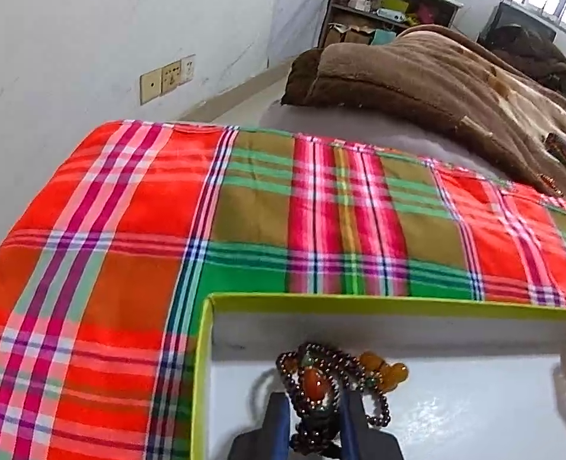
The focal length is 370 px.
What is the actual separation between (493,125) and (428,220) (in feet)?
0.995

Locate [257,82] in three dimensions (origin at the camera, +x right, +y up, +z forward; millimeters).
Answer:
(-122, 674, 1559)

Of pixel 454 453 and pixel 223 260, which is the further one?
pixel 223 260

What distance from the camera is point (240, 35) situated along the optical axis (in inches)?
50.66

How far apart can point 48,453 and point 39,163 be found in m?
0.788

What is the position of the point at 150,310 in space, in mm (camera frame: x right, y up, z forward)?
(-60, -34, 154)

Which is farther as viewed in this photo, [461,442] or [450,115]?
[450,115]

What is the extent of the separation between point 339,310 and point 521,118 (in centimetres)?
71.6

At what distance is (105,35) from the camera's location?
2.334ft

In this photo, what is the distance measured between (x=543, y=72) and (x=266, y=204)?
7.623 ft

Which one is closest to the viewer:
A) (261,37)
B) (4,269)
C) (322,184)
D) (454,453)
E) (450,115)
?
(454,453)

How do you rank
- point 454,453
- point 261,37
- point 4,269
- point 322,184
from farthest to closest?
point 261,37
point 322,184
point 4,269
point 454,453

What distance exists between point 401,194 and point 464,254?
6.1 cm

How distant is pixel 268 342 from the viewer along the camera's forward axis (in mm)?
146

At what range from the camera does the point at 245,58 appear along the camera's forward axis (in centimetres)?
140.6

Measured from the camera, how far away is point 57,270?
0.163 meters

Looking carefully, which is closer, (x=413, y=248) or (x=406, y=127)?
(x=413, y=248)

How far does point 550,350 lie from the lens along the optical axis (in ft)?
0.548

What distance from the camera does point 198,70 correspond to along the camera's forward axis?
114.9 cm

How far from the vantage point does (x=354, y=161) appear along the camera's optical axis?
0.869ft

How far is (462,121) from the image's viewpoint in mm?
368

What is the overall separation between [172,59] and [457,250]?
105.4 cm

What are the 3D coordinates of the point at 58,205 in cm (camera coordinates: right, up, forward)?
(-13.9, 2.2, 19.6)
